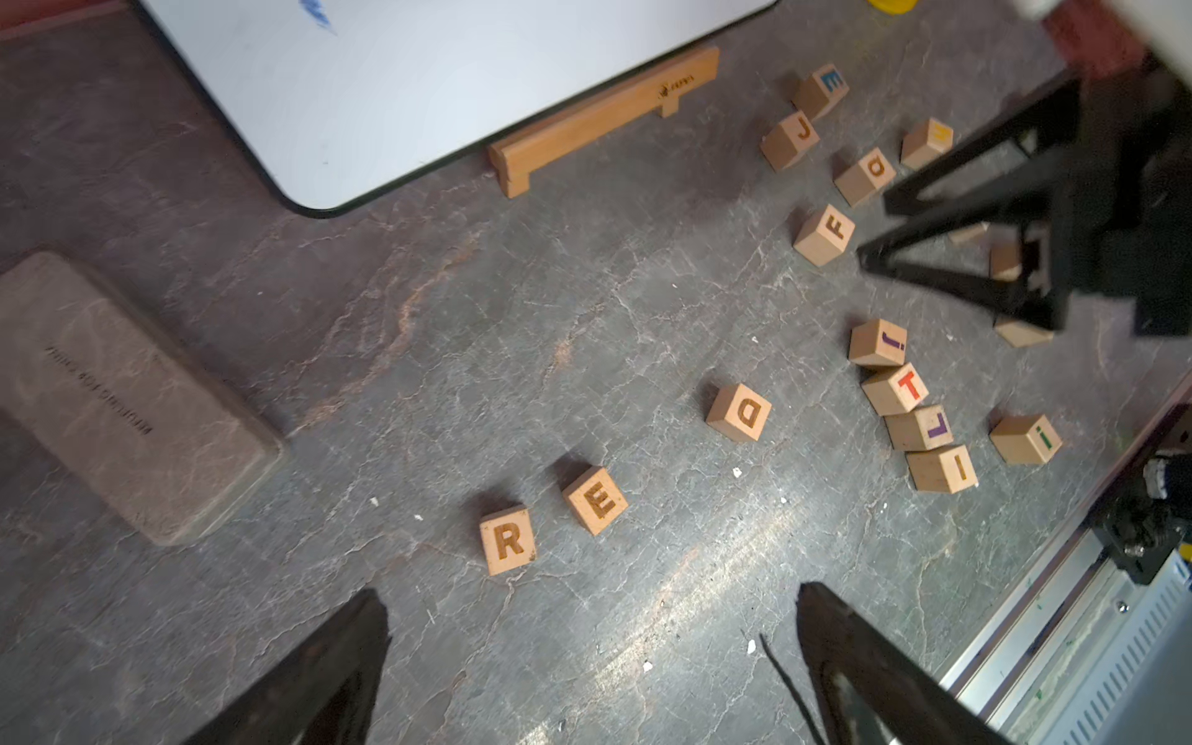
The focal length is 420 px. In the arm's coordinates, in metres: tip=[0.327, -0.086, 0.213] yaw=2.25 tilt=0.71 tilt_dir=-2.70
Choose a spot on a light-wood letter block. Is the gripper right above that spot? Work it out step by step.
Light-wood letter block: pixel (739, 412)
Spot straight below the gripper: (534, 513)
Gap right in the picture ≈ 0.143 m
Gap up in the picture ≈ 0.064 m
Picture right, in the arm's axes = (cos(yaw), sin(yaw)) = (cos(2.25), sin(2.25)) = (-0.628, 0.778)
Picture up, in the arm's axes = (-sin(yaw), cos(yaw)) = (-0.778, -0.628)
Move = gap right × picture right + gap up × picture up = 0.143 × (-0.628, 0.778) + 0.064 × (-0.778, -0.628) = (-0.140, 0.071) m
Goal = tip + move = (0.327, -0.086) + (-0.140, 0.071) = (0.187, -0.015) m
Length of the move = √((-0.140)² + 0.071²) = 0.157 m
Lined up (within 0.02 m)? 0.157 ≥ 0.02, so no
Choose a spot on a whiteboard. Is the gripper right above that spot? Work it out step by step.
Whiteboard: pixel (354, 89)
Spot straight below the gripper: (534, 513)
Gap right in the picture ≈ -0.103 m
Gap up in the picture ≈ 0.204 m
Picture right, in the arm's axes = (cos(yaw), sin(yaw)) = (cos(2.25), sin(2.25)) = (-0.628, 0.778)
Picture up, in the arm's axes = (-sin(yaw), cos(yaw)) = (-0.778, -0.628)
Move = gap right × picture right + gap up × picture up = -0.103 × (-0.628, 0.778) + 0.204 × (-0.778, -0.628) = (-0.094, -0.208) m
Goal = tip + move = (0.327, -0.086) + (-0.094, -0.208) = (0.233, -0.294) m
Length of the move = √((-0.094)² + (-0.208)²) = 0.228 m
Lined up (within 0.02 m)? 0.228 ≥ 0.02, so no
